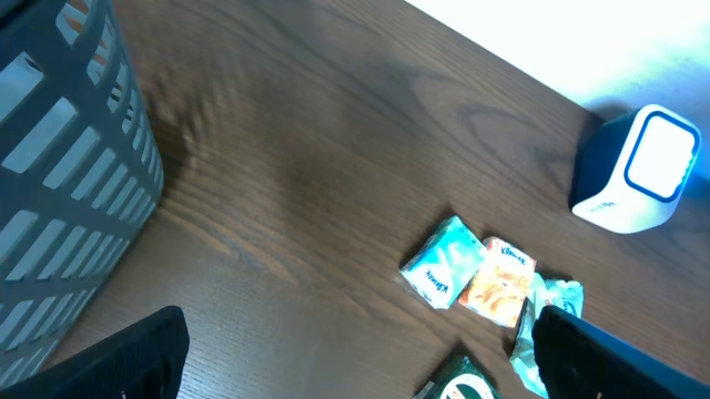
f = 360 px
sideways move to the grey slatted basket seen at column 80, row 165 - Left 12.3 cm
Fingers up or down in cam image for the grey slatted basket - Up
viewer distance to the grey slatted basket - 15.9 cm
